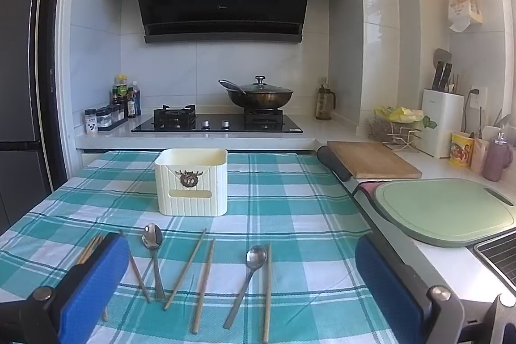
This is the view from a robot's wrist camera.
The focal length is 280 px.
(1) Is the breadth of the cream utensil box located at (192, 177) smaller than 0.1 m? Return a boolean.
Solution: False
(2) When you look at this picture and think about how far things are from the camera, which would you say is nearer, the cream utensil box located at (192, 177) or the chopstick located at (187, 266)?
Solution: chopstick
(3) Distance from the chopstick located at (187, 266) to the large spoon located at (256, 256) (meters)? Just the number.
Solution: 0.123
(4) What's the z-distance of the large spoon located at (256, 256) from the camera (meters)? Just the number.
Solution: 0.456
